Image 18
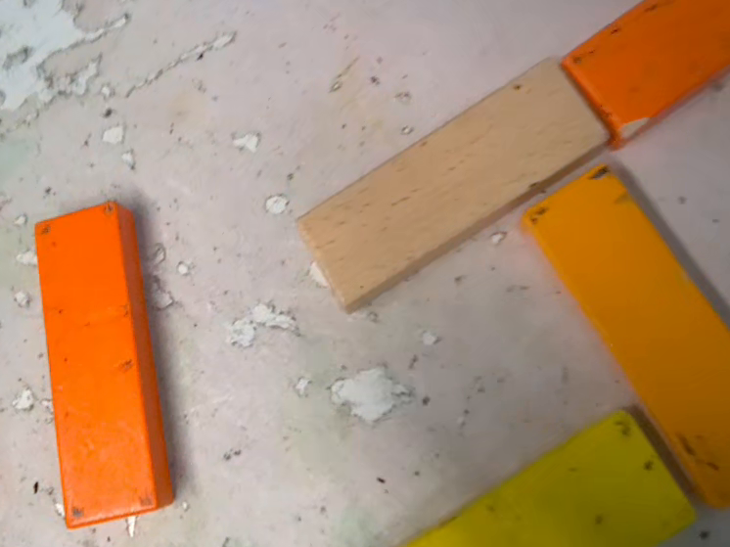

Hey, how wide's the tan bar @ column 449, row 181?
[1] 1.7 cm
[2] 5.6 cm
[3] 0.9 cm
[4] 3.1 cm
4
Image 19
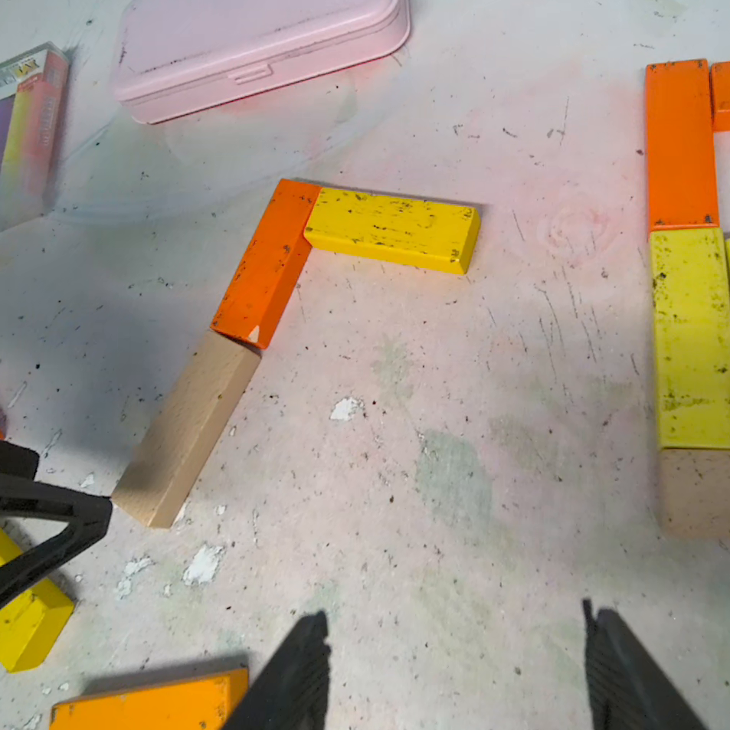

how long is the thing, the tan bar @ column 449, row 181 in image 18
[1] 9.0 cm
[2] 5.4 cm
1
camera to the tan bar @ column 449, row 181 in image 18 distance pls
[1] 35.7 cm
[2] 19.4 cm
2
